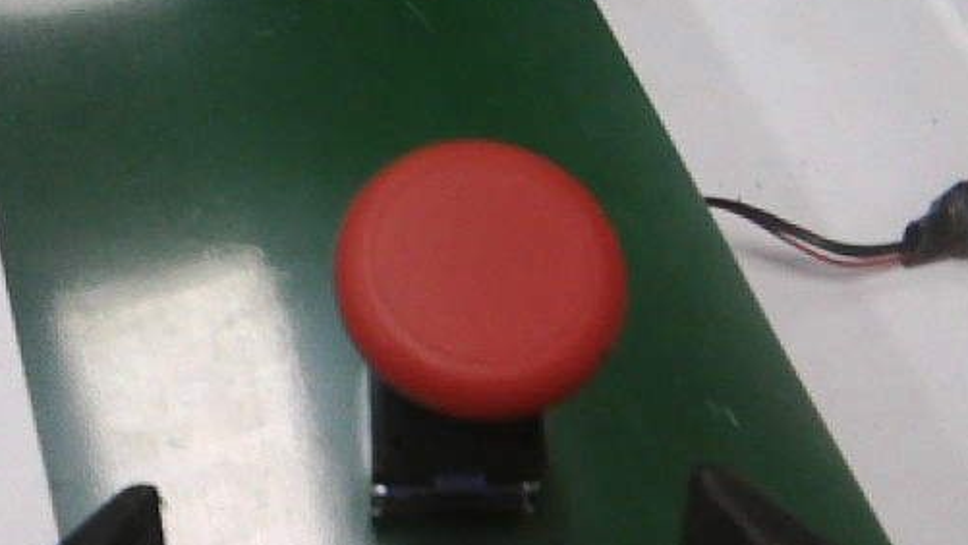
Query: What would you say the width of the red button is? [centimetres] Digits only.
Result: 3.7
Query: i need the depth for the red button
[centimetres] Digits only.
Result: 12.1
